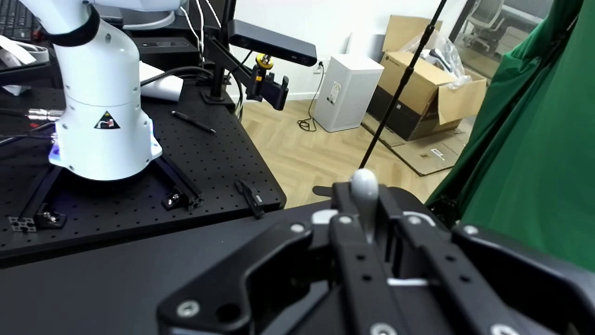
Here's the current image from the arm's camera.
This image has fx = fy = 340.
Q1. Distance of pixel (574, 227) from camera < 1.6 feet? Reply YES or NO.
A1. NO.

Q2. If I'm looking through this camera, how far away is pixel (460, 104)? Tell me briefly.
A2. Roughly 8.3 feet.

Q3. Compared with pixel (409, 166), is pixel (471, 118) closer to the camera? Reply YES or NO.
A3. NO.

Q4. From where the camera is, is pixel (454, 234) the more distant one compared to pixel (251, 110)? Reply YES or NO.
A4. NO.

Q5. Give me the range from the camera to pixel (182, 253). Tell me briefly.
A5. The depth is 1.9 feet.

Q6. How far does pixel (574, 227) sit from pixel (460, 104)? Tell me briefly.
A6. Close to 6.5 feet.

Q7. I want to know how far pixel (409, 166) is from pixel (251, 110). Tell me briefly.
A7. About 3.9 feet.

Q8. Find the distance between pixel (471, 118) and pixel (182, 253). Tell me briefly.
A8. They're about 10.7 feet apart.

